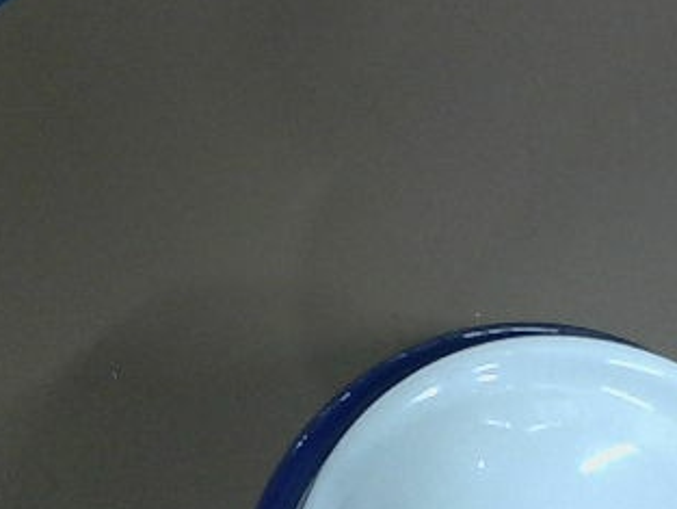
**How much is the distance from pixel x=608, y=174 to pixel x=325, y=211? Report lengths in cm. Use a full sentence.**
The direct distance between pixel x=608, y=174 and pixel x=325, y=211 works out to 8.4 cm.

**Range to pixel x=444, y=304? Report lengths in cm. Use a full sentence.**
The range from the camera to pixel x=444, y=304 is 29.2 cm.

**Estimate the distance between the camera and pixel x=608, y=174. Report lengths in cm. Use a full sentence.**
From the viewpoint of this photo, pixel x=608, y=174 is 28.7 cm away.

**Find the distance between pixel x=485, y=141 and the camera. Report lengths in cm. Use a full sentence.**
Seen from the camera, pixel x=485, y=141 lies at a depth of 29.1 cm.

**distance from pixel x=485, y=141 to pixel x=7, y=98? Report lengths in cm. Use a full sentence.**
The real-world distance between pixel x=485, y=141 and pixel x=7, y=98 is approximately 14.1 cm.

**what depth is pixel x=7, y=98 at
Report lengths in cm. Use a full sentence.**
Looking through the camera, pixel x=7, y=98 is about 30.8 cm away.

**Camera distance of pixel x=325, y=211? Report lengths in cm. Use a full sentence.**
The z-distance from the camera to pixel x=325, y=211 is 29.7 cm.

